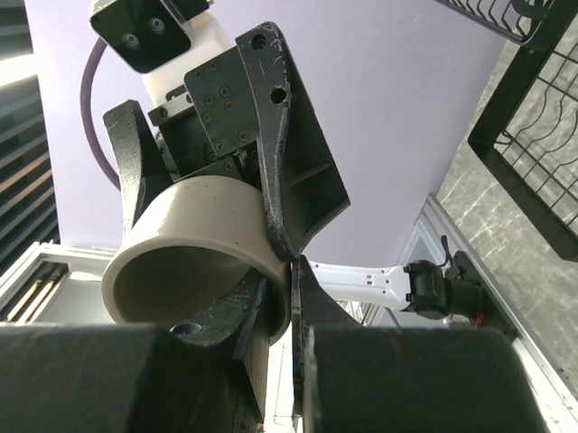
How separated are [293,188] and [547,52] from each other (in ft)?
1.81

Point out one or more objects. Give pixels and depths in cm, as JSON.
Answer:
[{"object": "mug", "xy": [193, 244], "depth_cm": 11.1}, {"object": "rack", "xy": [532, 117], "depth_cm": 54.0}]

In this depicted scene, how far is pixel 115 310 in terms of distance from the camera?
0.12m

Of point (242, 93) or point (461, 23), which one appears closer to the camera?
point (242, 93)

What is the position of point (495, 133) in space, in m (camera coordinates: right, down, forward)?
(0.333, -0.135, 0.586)

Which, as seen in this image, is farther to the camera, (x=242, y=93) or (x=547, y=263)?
(x=547, y=263)

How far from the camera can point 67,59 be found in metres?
0.66

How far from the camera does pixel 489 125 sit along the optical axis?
575mm

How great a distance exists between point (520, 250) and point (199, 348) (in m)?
0.62

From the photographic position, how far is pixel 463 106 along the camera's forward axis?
728mm

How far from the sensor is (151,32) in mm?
192

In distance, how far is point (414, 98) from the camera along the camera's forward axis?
71.9cm

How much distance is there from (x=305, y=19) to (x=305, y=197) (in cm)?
58.5

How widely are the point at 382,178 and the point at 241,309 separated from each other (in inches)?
30.40

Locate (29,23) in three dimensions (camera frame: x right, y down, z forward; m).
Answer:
(-0.478, -0.343, 0.630)

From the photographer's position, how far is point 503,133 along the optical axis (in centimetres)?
58.3

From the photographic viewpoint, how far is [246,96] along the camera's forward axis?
0.19m

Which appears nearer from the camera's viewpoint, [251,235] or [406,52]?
[251,235]
